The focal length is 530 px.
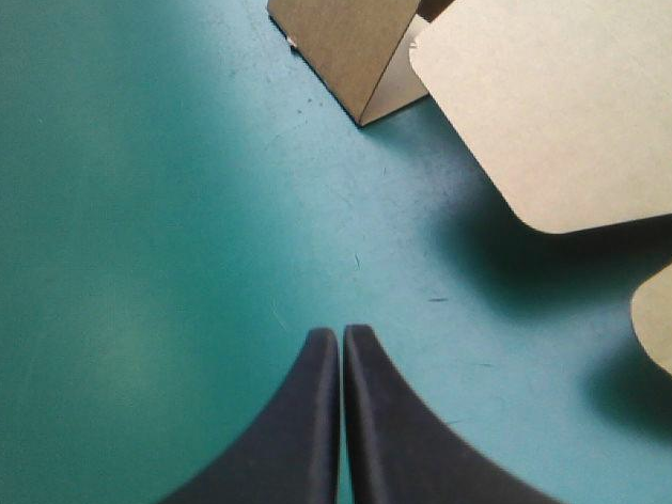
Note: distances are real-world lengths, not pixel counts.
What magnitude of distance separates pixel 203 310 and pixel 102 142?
0.596 ft

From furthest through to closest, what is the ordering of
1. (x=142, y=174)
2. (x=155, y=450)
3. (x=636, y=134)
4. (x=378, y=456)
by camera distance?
(x=142, y=174)
(x=155, y=450)
(x=636, y=134)
(x=378, y=456)

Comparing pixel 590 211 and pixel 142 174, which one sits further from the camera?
pixel 142 174

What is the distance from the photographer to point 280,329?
11.34 inches

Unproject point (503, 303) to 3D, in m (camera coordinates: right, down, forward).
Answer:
(0.087, 0.027, 0.276)

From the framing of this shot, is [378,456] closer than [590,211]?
Yes

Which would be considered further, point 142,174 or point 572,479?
point 142,174

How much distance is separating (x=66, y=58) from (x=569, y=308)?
45.9 cm

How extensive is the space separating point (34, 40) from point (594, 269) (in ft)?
1.697

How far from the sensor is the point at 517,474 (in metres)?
0.233

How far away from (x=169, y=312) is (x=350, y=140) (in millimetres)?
162

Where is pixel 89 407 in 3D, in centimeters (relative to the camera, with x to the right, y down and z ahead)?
(-12.9, 8.1, 28.2)

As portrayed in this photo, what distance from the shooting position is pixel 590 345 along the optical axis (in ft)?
0.846

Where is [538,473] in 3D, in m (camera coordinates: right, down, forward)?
(0.086, 0.094, 0.232)

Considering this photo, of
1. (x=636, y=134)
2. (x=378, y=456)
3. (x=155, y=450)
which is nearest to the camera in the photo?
(x=378, y=456)

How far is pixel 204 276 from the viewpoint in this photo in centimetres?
31.5

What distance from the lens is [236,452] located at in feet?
0.240

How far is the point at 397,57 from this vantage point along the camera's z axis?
15.55 inches

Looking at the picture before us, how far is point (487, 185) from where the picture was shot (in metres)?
0.320

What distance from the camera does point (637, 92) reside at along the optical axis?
0.698ft

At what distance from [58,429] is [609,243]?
0.304 meters

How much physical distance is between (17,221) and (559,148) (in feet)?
1.133

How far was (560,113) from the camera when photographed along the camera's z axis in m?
0.229
